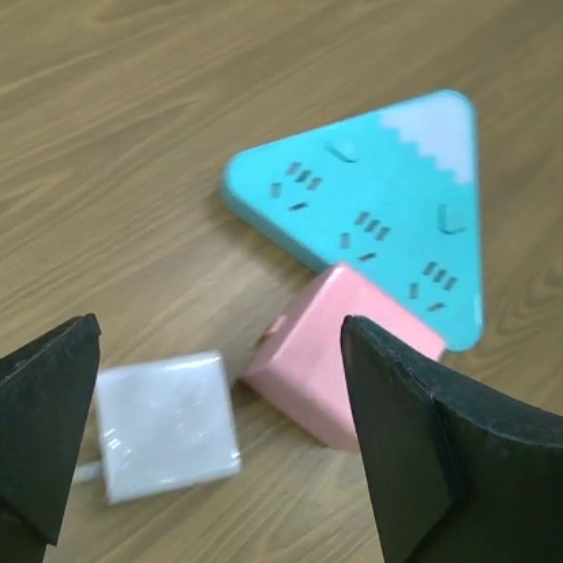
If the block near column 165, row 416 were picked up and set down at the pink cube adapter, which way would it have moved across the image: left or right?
Right.
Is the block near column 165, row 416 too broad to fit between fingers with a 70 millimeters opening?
No.
